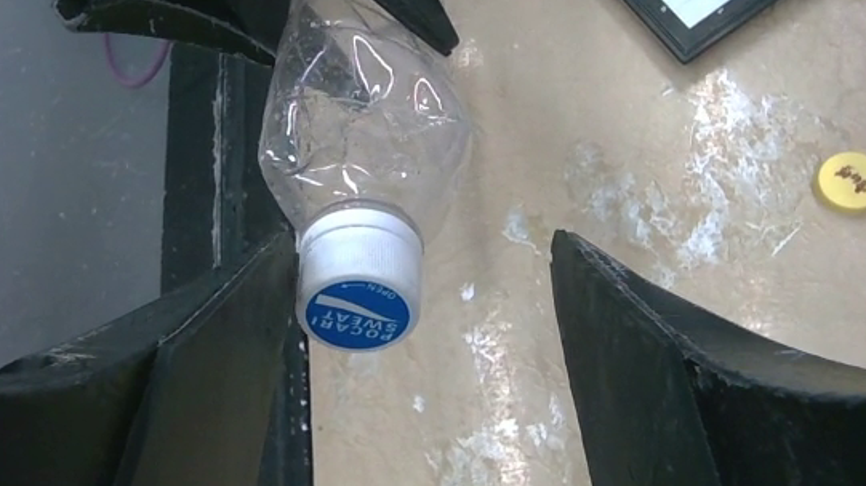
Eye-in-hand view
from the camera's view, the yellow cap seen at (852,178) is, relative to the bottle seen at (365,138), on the right.
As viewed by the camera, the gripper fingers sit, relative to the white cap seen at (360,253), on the right.
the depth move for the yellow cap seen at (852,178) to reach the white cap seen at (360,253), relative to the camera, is closer
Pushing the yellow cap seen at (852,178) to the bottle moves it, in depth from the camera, closer
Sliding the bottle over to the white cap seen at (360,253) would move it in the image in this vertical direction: down.
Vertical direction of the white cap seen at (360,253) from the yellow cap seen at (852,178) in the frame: down
